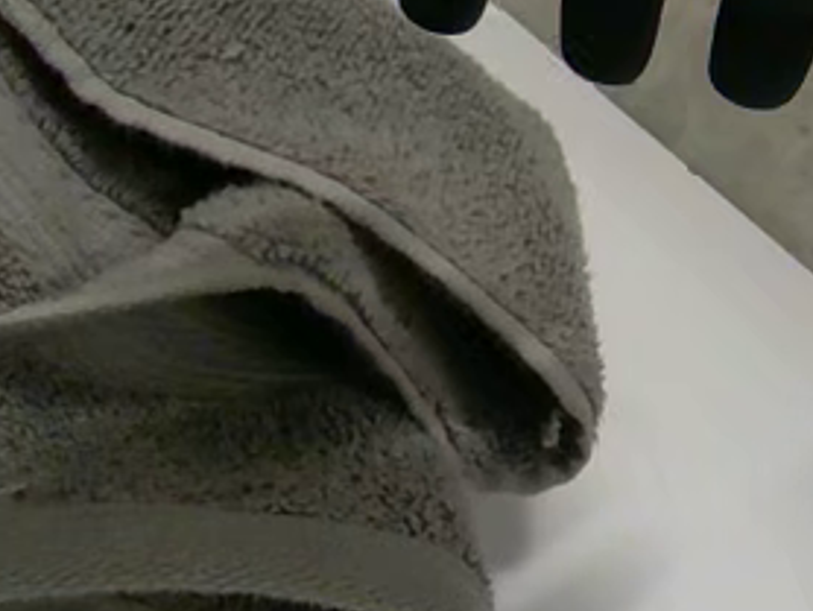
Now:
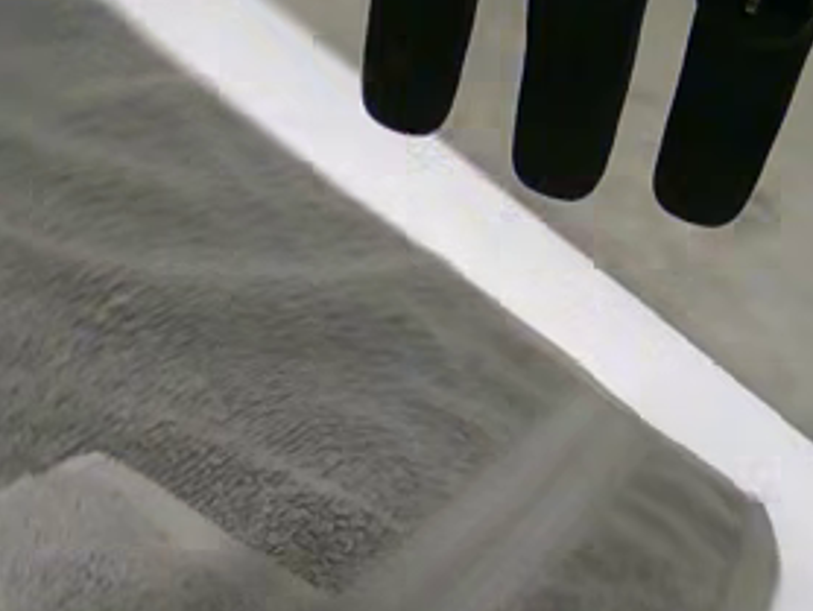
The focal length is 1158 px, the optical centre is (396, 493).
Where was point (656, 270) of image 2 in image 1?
out of view
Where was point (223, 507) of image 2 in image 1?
moved
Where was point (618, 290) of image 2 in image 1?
out of view
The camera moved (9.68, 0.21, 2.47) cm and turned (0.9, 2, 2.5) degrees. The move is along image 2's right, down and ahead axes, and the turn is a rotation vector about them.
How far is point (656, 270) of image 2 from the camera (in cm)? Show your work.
Match in image 1: out of view, so can't triangulate
Depth by eye ≈ 61.7 cm
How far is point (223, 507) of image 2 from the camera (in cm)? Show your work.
Match in image 1: it moved, so can't triangulate
Depth by eye ≈ 29.1 cm
